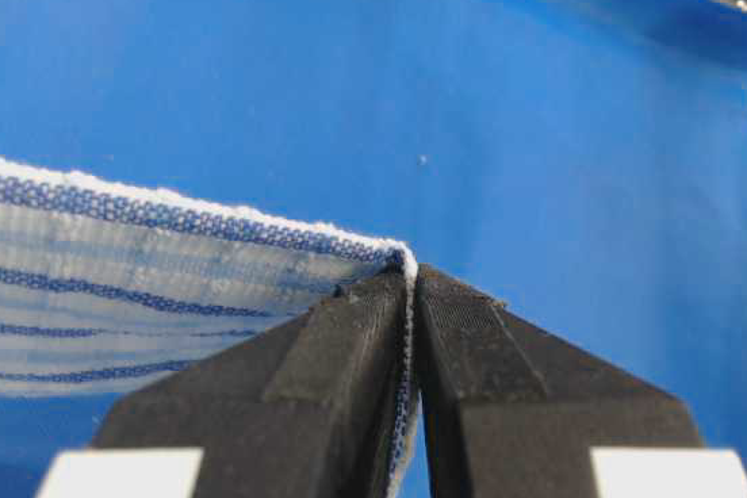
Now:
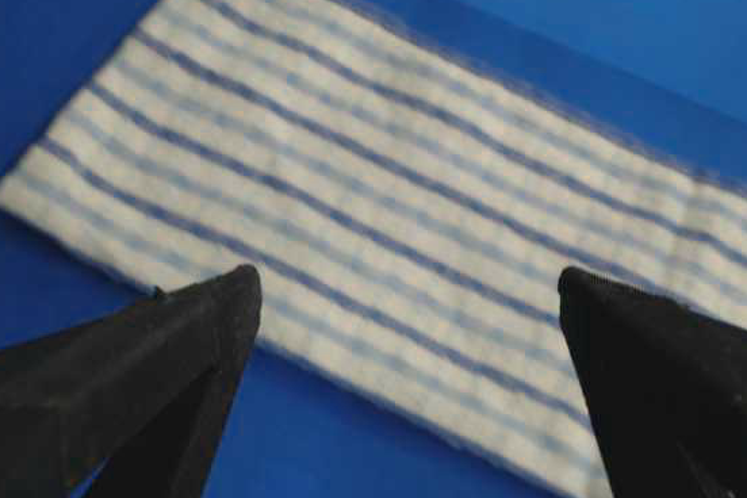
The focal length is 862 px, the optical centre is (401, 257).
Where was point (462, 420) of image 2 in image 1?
out of view
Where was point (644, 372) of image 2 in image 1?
on the gripper
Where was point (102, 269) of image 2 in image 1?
out of view
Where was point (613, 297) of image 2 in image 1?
on the gripper
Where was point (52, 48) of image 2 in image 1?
out of view
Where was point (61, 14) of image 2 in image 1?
out of view
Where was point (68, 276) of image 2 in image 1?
out of view
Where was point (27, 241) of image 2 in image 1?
out of view
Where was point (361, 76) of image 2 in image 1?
out of view
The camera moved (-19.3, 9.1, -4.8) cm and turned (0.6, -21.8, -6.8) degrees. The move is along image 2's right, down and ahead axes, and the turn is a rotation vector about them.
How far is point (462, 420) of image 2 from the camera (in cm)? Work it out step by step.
Match in image 1: out of view, so can't triangulate
Depth by eye ≈ 26.6 cm
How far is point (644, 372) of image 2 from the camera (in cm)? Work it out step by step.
Match in image 1: it moves with the camera, so can't triangulate
Depth by eye ≈ 11.9 cm
